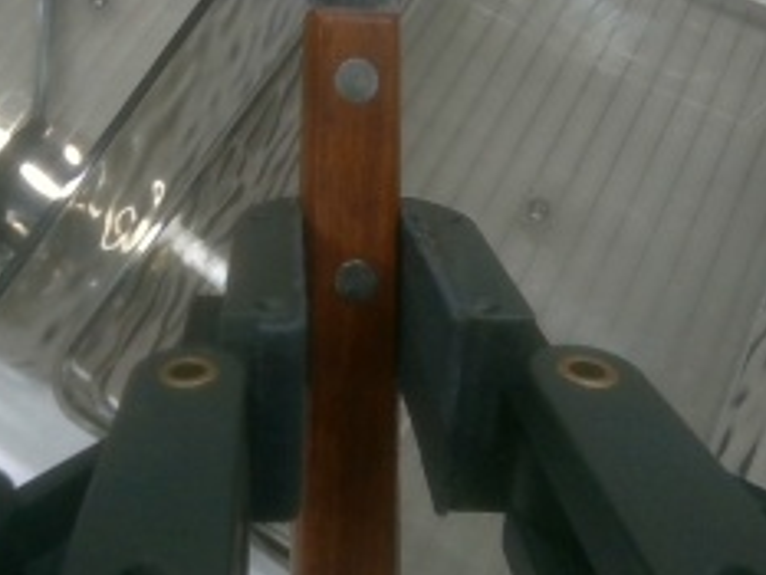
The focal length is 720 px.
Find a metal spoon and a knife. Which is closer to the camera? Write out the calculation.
Metal spoon: at (31, 179), depth ≈ 24.7 cm
Knife: at (346, 527), depth ≈ 8.9 cm
Comparison: 8.9 < 24.7
Answer: knife
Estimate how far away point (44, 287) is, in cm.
17.1
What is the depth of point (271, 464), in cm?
7.3
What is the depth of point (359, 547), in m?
0.089
